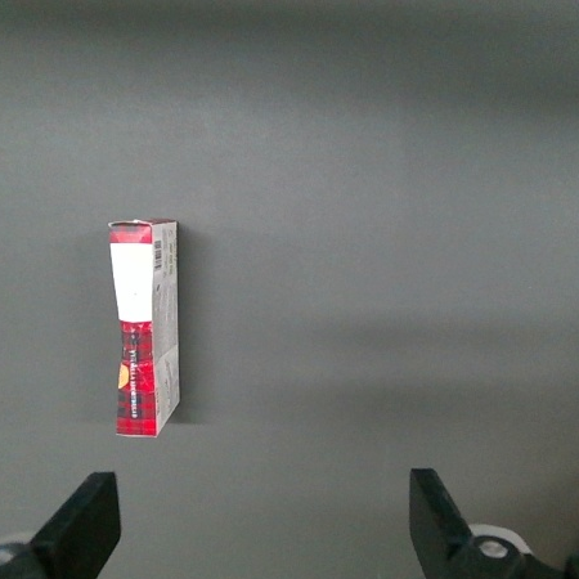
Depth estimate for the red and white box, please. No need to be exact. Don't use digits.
forty-three centimetres

